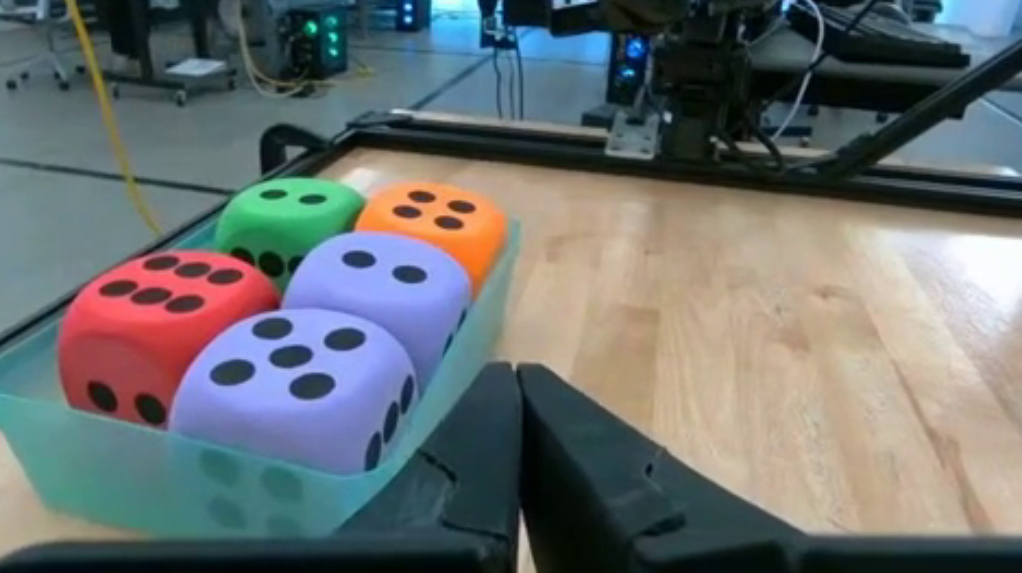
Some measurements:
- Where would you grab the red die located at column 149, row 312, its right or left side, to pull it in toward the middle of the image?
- Right
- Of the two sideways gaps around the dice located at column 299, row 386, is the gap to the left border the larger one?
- No
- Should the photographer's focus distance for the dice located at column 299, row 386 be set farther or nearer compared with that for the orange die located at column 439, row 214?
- Nearer
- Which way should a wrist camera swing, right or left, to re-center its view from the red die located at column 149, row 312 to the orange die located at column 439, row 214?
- Right
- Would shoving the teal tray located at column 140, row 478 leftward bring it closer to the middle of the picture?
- No
